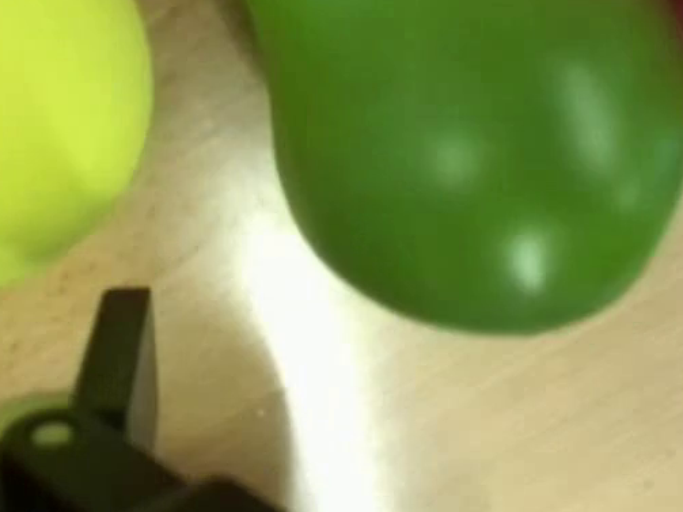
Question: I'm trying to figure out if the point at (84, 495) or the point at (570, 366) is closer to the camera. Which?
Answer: The point at (84, 495)

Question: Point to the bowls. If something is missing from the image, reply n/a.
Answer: n/a

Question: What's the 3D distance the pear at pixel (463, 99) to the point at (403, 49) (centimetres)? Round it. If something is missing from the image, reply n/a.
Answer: Around 1cm

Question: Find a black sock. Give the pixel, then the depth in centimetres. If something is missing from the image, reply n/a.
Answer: n/a

